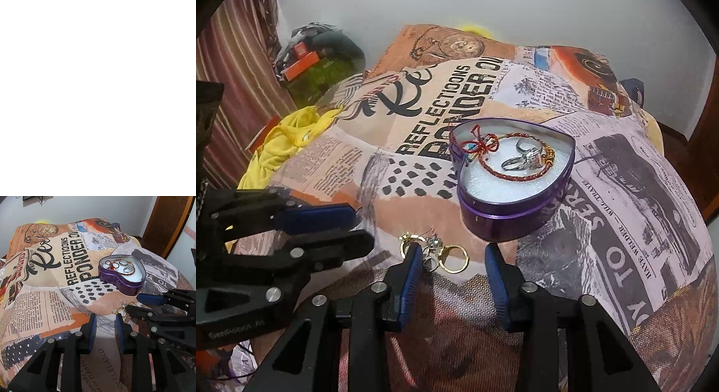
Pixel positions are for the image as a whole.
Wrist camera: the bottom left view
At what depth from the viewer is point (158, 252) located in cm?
148.2

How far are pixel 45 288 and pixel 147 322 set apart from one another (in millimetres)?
176

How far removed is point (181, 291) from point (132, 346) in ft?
0.482

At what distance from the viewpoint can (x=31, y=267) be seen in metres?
0.179

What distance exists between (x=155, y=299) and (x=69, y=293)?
158 millimetres

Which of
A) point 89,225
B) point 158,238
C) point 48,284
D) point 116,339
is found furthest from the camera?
point 158,238

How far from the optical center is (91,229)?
0.508m

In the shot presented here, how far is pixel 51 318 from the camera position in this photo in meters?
0.111

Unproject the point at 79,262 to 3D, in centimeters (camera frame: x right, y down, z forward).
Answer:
(-5.0, -8.2, 22.9)

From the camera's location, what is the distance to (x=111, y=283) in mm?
189

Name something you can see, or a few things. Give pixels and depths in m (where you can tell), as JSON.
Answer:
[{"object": "bedspread", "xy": [57, 280], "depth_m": 0.185}, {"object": "purple heart-shaped tin", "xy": [134, 286], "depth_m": 0.154}, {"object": "wooden door", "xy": [166, 223]}]

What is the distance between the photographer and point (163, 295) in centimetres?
13.3

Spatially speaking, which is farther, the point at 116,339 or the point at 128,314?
the point at 128,314

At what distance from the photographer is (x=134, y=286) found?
0.506 ft

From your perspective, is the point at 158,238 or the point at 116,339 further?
the point at 158,238

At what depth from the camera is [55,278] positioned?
18.7 centimetres

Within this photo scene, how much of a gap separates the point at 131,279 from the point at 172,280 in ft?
0.496

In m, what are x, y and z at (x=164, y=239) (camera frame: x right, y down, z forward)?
(1.267, -1.081, 1.217)
